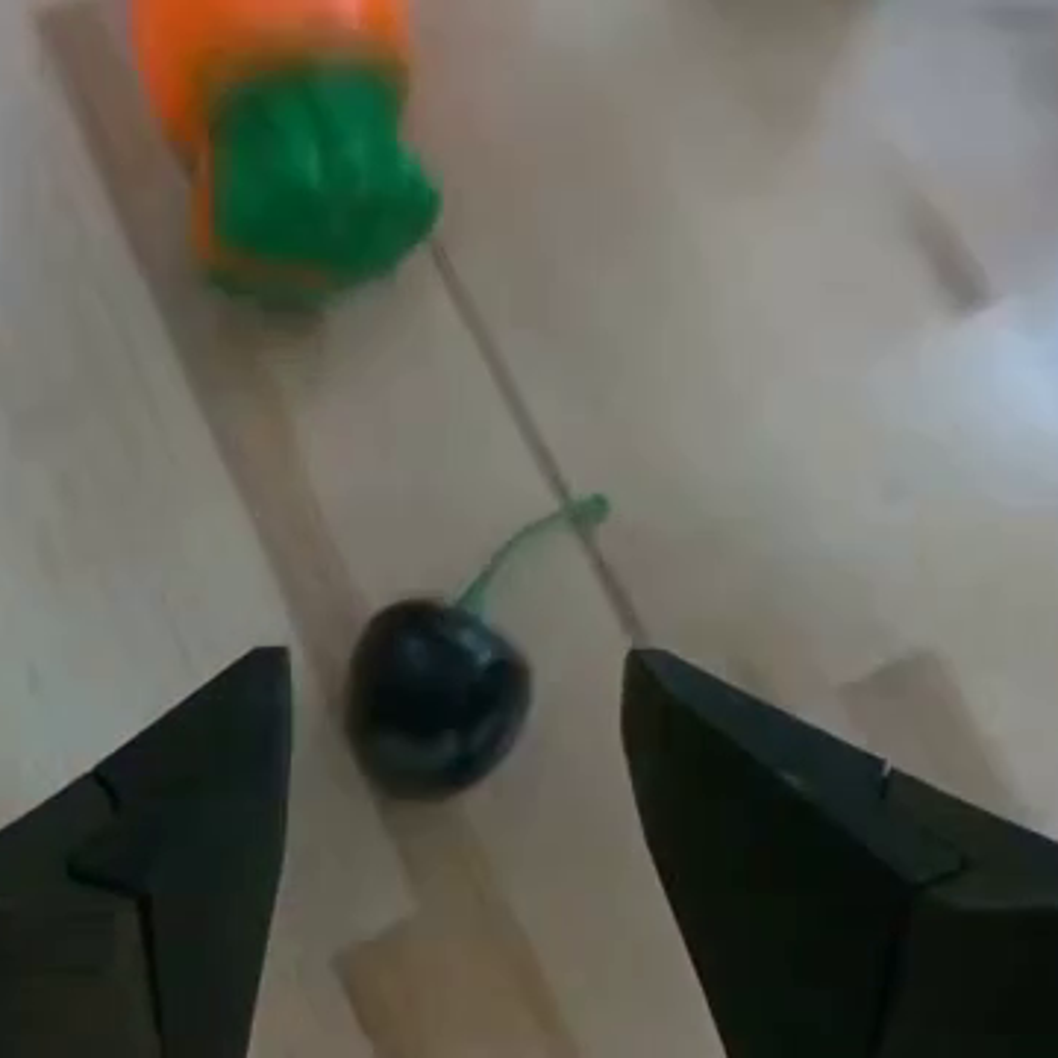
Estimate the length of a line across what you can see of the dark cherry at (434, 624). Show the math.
Physical size ≈ 1.9 cm
Opposite edges: (385, 607), (523, 655)
Size in the image = √((523 - 385)² + (655 - 607)²) = 146 px
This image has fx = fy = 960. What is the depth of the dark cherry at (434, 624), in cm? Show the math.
Distance from the camera = focal length × physical size / size in the image = 960 × 1.9 / 146 = 12.5 cm
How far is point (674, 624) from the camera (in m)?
0.142
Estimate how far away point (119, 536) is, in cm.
13.8
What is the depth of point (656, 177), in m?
0.162
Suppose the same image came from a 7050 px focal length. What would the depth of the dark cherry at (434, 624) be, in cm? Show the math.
Distance from the camera = focal length × physical size / size in the image = 7050 × 1.9 / 146 = 91.7 cm
